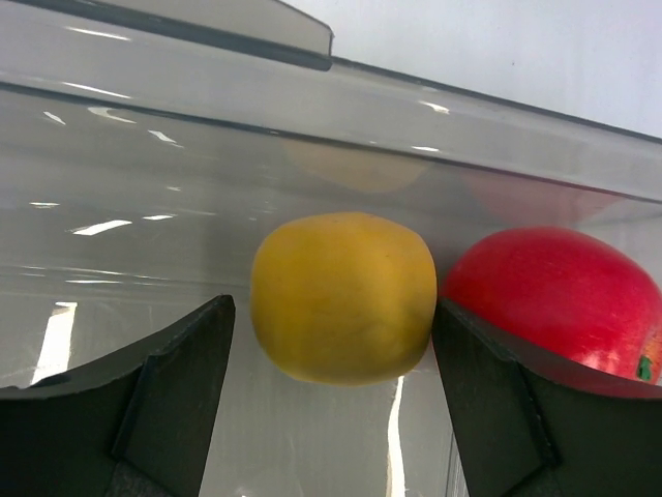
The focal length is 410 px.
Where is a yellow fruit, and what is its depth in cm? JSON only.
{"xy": [343, 282], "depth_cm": 11.9}
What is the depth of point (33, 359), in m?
0.146
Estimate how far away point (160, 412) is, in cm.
8.8
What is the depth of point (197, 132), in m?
0.159
